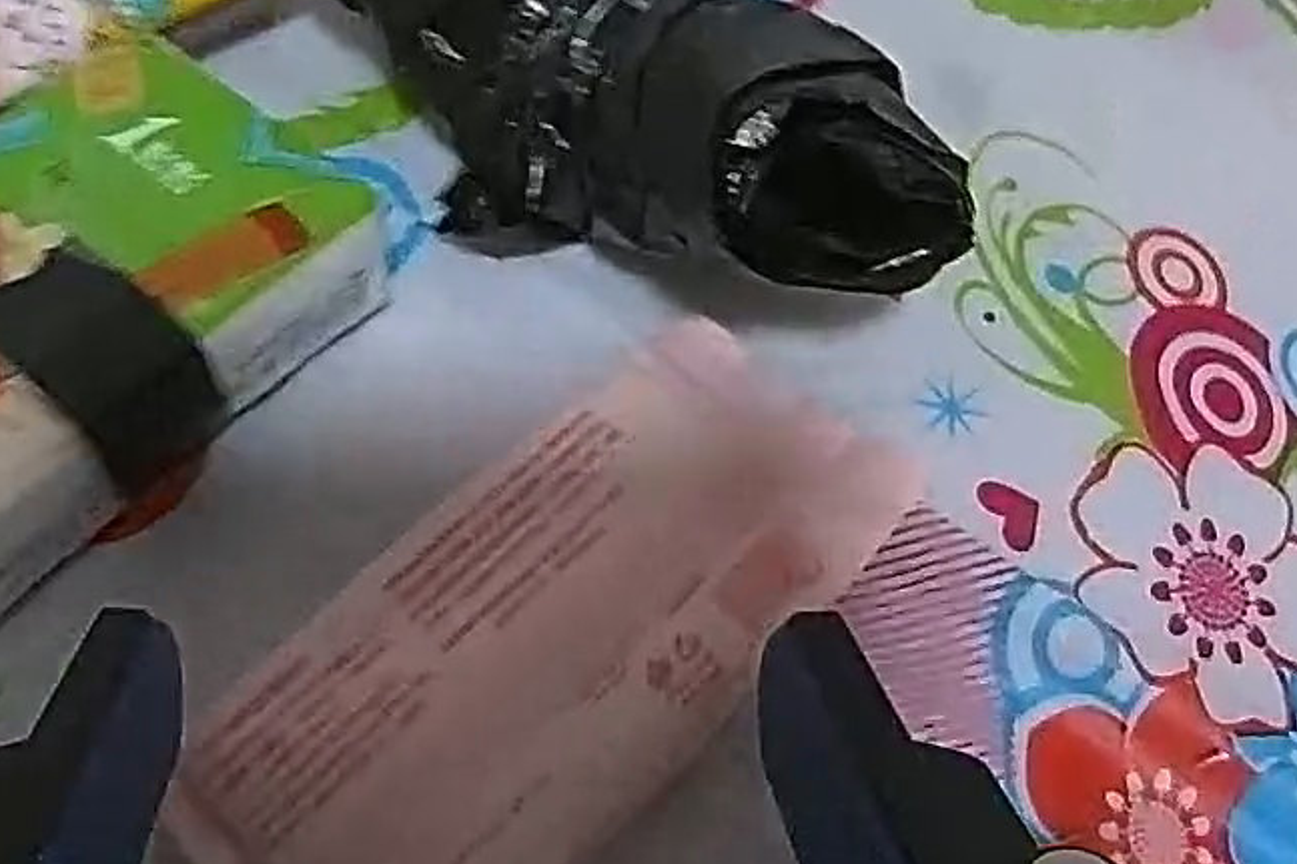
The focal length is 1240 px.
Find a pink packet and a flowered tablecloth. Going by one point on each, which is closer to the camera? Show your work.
Pink packet: pixel (538, 698), depth ≈ 12.9 cm
Flowered tablecloth: pixel (1279, 357), depth ≈ 15.7 cm
Depths: 12.9 < 15.7
Closer: pink packet
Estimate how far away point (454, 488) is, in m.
0.150
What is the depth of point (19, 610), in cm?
14.2
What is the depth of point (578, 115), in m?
0.158
